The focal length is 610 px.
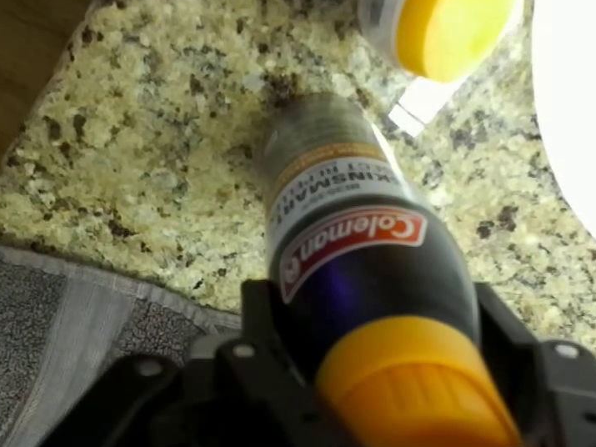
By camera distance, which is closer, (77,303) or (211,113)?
(211,113)

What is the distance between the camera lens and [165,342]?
0.964 feet

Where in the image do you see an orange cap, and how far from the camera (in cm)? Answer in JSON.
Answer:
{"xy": [417, 385], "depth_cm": 11.0}

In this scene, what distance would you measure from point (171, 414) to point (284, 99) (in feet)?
0.592

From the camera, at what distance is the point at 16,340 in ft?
0.980

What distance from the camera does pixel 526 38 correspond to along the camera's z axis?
266mm

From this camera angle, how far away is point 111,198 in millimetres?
284

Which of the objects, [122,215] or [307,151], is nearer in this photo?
[307,151]

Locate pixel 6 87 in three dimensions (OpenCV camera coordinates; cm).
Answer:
(-55.1, -25.8, 113.1)

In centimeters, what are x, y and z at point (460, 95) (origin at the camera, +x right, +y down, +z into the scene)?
(7.0, -5.6, 27.4)

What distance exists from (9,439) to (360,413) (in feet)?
0.848

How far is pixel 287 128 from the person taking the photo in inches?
9.23

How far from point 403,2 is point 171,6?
117 millimetres

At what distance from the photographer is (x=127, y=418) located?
99 millimetres

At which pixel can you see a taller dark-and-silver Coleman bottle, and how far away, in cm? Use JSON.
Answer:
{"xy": [367, 268], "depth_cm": 13.8}

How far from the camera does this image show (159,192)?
283 millimetres

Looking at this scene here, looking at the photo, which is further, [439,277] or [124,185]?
[124,185]

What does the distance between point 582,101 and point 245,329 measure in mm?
213

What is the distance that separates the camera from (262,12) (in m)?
0.252
